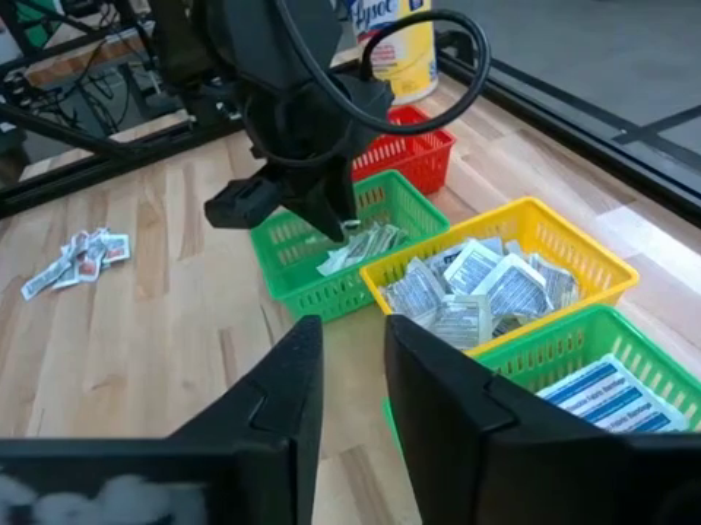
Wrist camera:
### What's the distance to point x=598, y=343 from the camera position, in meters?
Its depth is about 0.304 m.

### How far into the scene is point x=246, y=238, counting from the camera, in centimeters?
About 52.5 cm.

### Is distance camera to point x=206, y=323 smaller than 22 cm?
No.

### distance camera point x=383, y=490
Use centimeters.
It's about 29.7 cm away.

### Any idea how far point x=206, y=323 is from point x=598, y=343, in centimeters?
I'd say 31.9 cm.

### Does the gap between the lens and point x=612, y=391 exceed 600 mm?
No.

